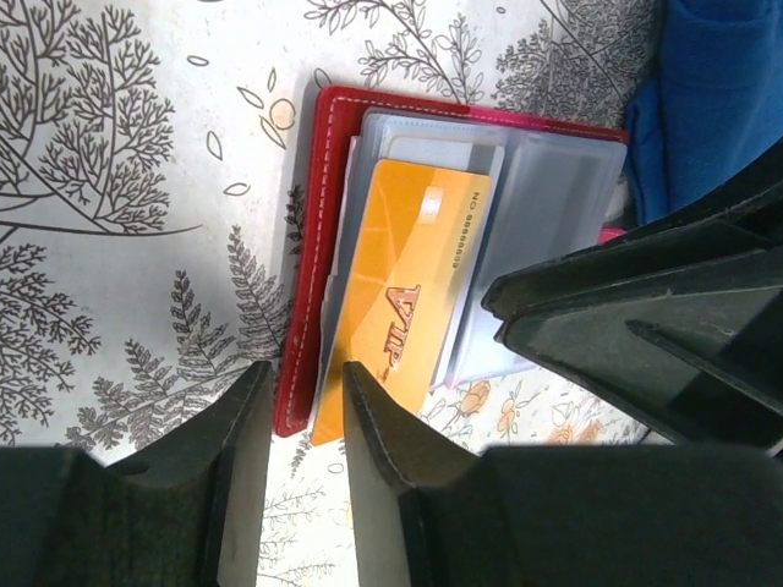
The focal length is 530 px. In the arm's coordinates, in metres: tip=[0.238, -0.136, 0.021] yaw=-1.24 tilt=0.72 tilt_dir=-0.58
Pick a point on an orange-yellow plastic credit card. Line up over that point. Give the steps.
Orange-yellow plastic credit card: pixel (427, 204)
Where the gripper would land: (292, 351)
Gap right in the image ≈ 0.038 m
Gap up in the image ≈ 0.041 m
Image right, in the arm's axes = (cos(yaw), sin(yaw)) = (cos(-1.24), sin(-1.24)) = (0.325, -0.946)
Image up, in the arm's axes = (-sin(yaw), cos(yaw)) = (0.946, 0.325)
Move = gap right * image right + gap up * image up = 0.038 * (0.325, -0.946) + 0.041 * (0.946, 0.325) = (0.051, -0.023) m
Goal = tip + move = (0.238, -0.136) + (0.051, -0.023) = (0.289, -0.159) m
Length of the move = sqrt(0.051^2 + (-0.023)^2) = 0.056 m
Lined up before moving (within 0.02 m)? 0.056 >= 0.02, so no
